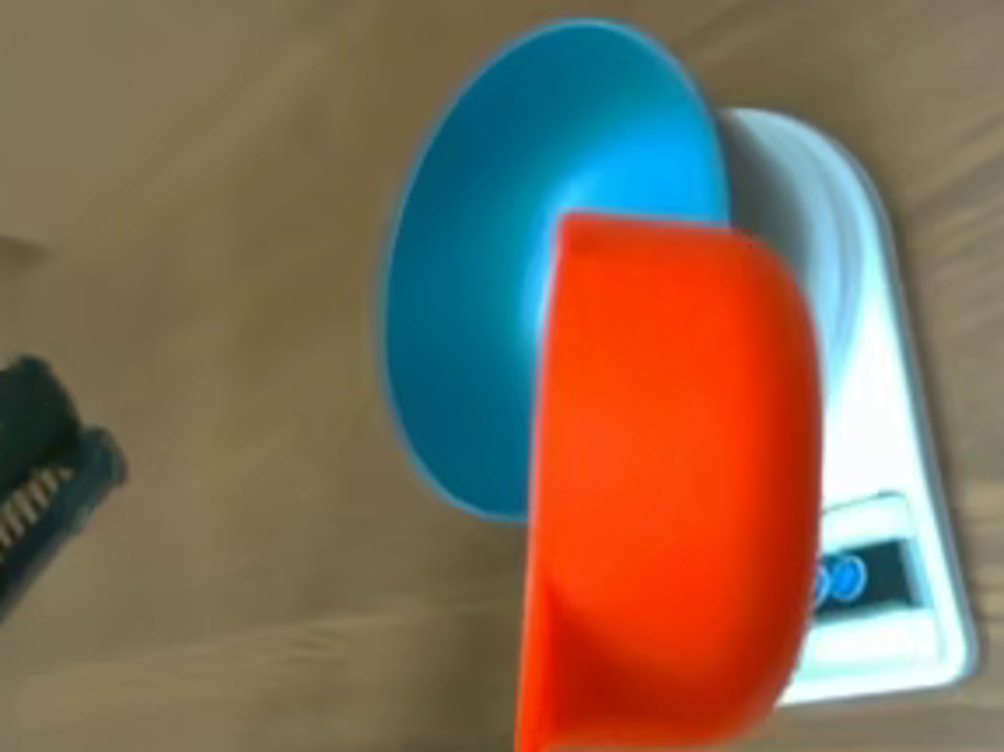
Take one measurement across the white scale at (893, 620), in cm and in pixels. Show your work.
Physical size ~ 19.1 cm
Edges: (823, 135), (881, 692)
Size in pixels = sqrt((881 - 823)**2 + (692 - 135)**2) = 560 px
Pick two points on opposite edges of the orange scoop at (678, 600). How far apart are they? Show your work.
Physical size ~ 2.4 cm
Edges: (525, 590), (807, 609)
Size in pixels = sqrt((807 - 525)**2 + (609 - 590)**2) = 283 px
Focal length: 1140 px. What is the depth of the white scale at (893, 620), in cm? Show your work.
Distance = focal length * physical size / size in pixels = 1140 * 19.1 / 560 = 38.9 cm
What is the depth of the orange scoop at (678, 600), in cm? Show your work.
Distance = focal length * physical size / size in pixels = 1140 * 2.4 / 283 = 9.7 cm
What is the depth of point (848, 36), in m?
0.418
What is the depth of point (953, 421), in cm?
37.4
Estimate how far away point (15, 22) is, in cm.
68.9
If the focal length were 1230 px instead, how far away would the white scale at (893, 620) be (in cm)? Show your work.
Distance = focal length * physical size / size in pixels = 1230 * 19.1 / 560 = 42.0 cm
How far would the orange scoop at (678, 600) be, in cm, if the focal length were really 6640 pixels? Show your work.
Distance = focal length * physical size / size in pixels = 6640 * 2.4 / 283 = 56.3 cm
